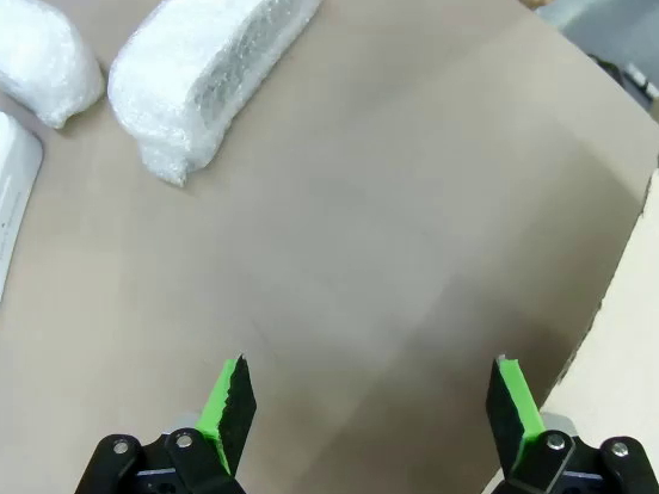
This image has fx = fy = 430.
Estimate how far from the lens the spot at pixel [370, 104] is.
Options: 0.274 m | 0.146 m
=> 0.274 m
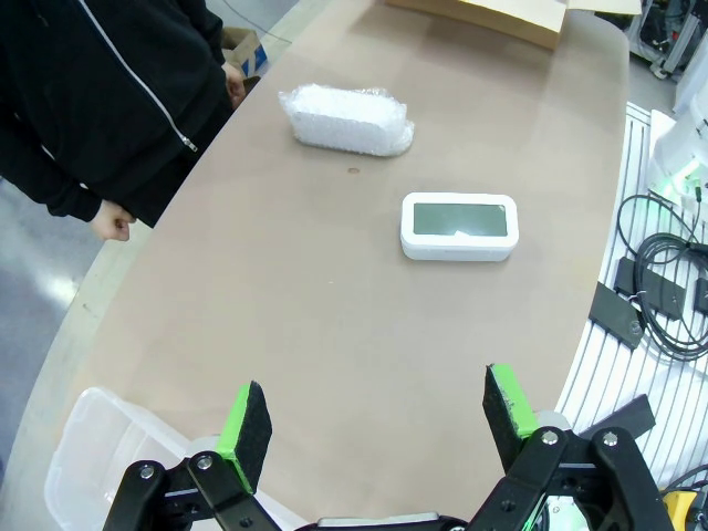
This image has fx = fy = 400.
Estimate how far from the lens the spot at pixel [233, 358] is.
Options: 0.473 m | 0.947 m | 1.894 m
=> 0.473 m
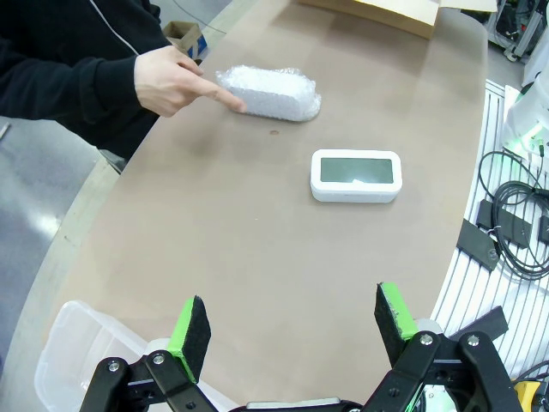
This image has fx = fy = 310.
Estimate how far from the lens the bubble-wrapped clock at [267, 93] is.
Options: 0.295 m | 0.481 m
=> 0.481 m
